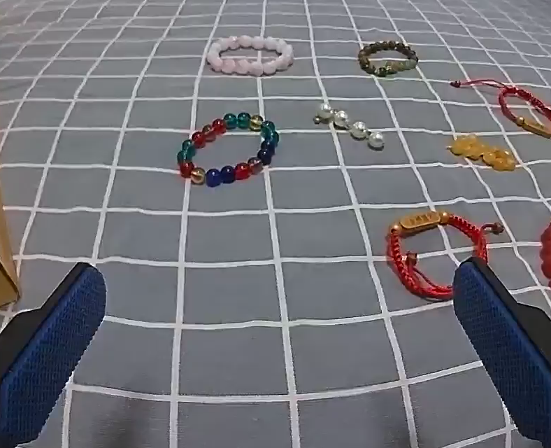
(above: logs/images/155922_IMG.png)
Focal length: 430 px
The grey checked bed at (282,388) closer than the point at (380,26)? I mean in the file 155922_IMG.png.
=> Yes
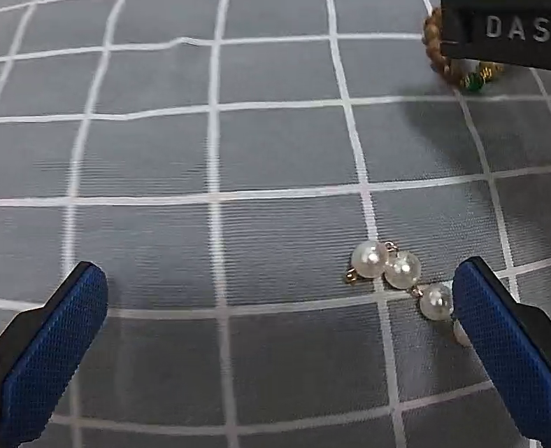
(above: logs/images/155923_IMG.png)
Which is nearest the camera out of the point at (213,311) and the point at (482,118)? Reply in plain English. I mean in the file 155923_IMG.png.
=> That's the point at (213,311).
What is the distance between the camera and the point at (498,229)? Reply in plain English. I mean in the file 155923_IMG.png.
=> The point at (498,229) sits about 0.143 meters away.
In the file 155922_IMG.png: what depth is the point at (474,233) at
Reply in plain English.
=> The point at (474,233) sits about 0.238 meters away.
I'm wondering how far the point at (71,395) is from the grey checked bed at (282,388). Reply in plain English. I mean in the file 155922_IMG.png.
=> 0.093 meters or so.
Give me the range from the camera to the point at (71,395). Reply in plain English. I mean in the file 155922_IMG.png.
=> I'd estimate 0.167 meters.
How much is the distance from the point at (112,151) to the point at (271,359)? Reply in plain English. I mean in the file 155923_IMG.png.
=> Somewhere around 0.089 meters.
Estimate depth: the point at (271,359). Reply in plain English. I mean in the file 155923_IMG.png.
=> Depth: 0.127 meters.
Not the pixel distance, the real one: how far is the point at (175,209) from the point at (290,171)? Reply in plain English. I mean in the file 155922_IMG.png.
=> Best guess: 0.077 meters.
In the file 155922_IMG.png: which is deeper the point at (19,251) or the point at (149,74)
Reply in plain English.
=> The point at (149,74), it's more distant.
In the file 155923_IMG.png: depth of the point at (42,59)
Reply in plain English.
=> I'd say 0.159 meters.
